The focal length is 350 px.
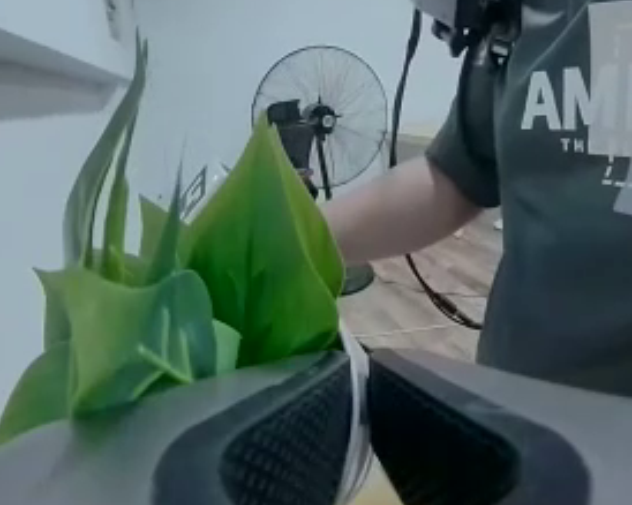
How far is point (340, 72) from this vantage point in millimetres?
1771

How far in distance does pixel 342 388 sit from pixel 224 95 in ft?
8.628

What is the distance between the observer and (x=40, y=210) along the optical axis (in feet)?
2.972

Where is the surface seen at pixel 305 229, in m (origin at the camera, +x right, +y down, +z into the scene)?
(-0.003, -0.007, 0.106)

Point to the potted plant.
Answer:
(199,282)

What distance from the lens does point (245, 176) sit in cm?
10.5

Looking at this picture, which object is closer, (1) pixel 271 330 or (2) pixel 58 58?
(1) pixel 271 330

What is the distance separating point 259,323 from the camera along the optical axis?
0.371 ft

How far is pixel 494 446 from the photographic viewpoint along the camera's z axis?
62 millimetres

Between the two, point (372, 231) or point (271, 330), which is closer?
point (271, 330)

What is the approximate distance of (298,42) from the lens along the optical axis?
2335 millimetres

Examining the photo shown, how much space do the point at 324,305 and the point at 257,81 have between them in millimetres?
2637

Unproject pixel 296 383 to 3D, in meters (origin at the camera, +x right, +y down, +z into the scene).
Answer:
(-0.005, 0.034, 0.091)

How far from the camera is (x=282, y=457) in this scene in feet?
0.272

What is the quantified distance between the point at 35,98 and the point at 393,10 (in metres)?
2.641

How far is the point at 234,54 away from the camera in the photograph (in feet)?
7.410

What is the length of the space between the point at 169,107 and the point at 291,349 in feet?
8.616

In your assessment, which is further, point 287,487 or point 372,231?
point 372,231
